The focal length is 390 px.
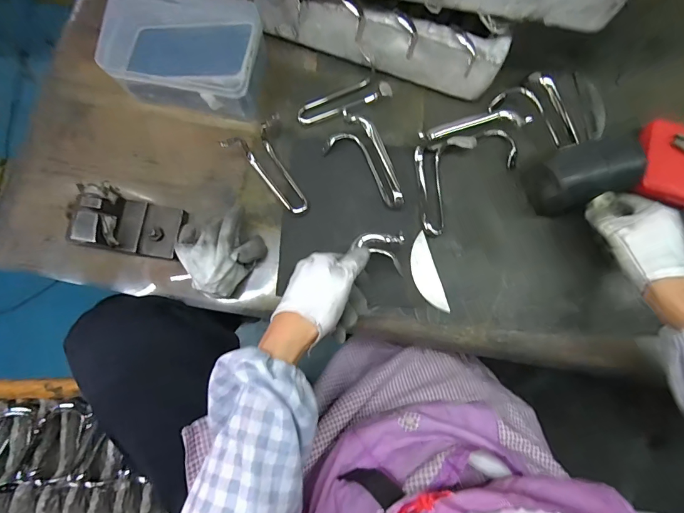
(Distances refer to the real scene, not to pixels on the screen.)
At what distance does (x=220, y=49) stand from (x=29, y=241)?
0.336m

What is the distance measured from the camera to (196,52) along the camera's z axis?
1.547ft

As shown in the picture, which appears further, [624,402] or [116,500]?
[624,402]

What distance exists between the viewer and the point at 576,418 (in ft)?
4.164

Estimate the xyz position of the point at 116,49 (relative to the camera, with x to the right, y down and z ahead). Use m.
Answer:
(-0.269, -0.247, 0.471)

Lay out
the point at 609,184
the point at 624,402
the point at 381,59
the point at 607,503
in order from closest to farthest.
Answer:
the point at 607,503 < the point at 609,184 < the point at 381,59 < the point at 624,402

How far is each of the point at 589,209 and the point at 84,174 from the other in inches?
24.58

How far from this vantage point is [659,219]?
15.85 inches

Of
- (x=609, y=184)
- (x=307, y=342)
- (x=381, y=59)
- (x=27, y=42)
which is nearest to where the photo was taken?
(x=307, y=342)

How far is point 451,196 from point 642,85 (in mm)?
325

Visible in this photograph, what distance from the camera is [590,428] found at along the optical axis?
124.3cm

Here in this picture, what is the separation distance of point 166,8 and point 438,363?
585 millimetres

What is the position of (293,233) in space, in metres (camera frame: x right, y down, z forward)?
(-0.059, -0.029, 0.480)

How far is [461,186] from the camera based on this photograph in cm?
51.3

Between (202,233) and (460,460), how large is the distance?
0.347 meters

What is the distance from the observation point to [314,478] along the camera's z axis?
43.4 cm

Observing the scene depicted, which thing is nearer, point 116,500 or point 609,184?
point 609,184

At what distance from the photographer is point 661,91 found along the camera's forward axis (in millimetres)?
547

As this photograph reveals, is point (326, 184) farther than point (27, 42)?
No

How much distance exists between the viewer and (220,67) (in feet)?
1.515

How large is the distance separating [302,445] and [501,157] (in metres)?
0.422

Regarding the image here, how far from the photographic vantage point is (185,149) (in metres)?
0.521

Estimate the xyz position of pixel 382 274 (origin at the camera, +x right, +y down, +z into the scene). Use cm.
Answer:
(4.9, 2.2, 47.9)
